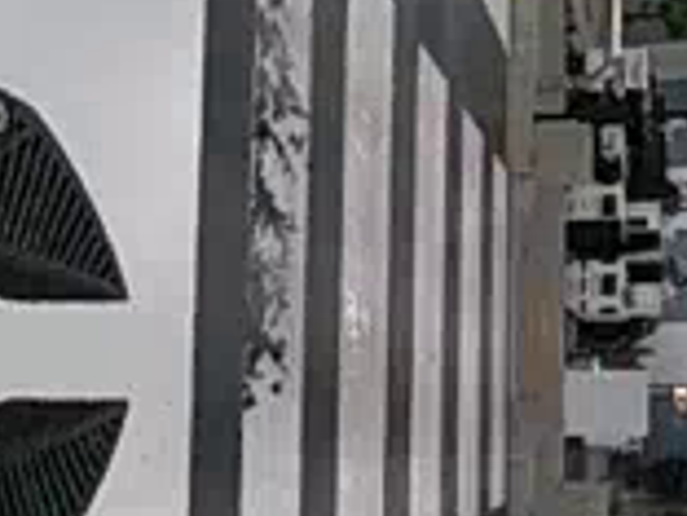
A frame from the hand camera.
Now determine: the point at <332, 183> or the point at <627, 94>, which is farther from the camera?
The point at <627, 94>.
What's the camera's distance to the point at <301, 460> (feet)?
9.3 ft.
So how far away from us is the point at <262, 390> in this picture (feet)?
8.4 ft.
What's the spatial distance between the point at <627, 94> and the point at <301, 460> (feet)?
22.7 ft.
